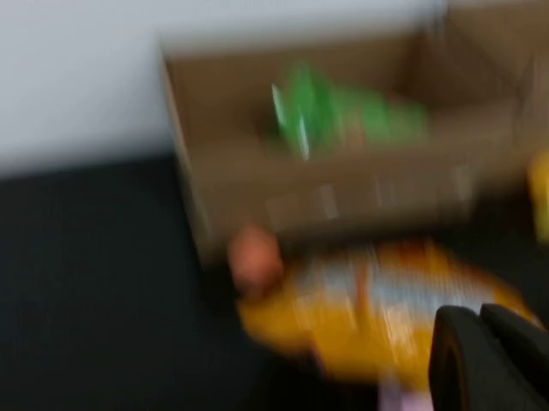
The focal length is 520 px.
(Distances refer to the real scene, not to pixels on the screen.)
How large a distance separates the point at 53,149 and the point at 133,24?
18.2 centimetres

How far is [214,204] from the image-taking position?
471 millimetres

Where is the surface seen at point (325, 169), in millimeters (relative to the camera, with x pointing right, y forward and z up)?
(50, 475, 40)

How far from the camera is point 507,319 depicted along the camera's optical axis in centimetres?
10.2

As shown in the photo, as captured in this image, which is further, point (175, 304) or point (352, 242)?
point (352, 242)

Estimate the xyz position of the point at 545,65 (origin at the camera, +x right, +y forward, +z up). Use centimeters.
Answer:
(25.2, 48.0, 13.6)

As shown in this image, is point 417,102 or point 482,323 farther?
point 417,102

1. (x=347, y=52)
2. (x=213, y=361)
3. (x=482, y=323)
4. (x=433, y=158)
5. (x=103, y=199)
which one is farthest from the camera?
(x=347, y=52)

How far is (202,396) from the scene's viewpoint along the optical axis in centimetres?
42.6

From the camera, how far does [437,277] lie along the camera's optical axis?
468 mm

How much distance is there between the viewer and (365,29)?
24.39 inches

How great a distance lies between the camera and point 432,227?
55.8 cm

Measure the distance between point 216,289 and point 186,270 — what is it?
0.126 ft

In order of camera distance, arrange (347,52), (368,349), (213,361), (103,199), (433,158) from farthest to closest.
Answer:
(347,52) > (103,199) > (433,158) > (213,361) > (368,349)

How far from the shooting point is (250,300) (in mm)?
486

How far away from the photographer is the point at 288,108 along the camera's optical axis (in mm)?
572

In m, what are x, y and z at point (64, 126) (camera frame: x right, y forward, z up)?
(-0.247, 0.625, 0.104)

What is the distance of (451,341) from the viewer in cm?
10.1

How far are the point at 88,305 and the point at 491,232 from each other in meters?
0.41

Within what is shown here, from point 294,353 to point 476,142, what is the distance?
0.27m

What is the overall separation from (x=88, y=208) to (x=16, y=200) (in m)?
0.08

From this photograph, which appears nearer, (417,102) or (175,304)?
(175,304)

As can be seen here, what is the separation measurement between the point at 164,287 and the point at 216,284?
4.9cm
